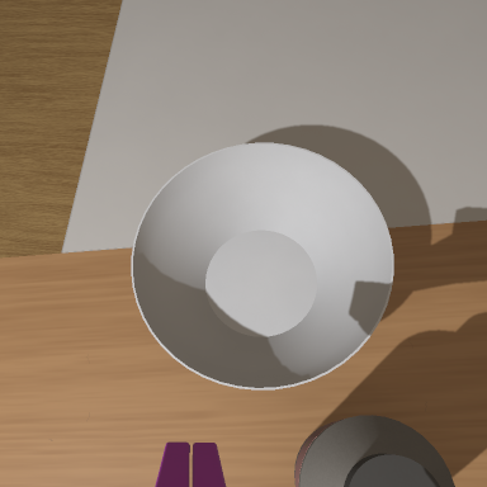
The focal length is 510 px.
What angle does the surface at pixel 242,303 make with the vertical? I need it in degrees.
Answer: 90
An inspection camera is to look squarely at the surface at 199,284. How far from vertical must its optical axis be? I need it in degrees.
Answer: 48
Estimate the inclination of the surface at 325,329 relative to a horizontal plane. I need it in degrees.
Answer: 52
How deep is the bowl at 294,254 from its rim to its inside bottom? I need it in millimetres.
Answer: 47
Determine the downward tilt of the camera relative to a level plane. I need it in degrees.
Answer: 69
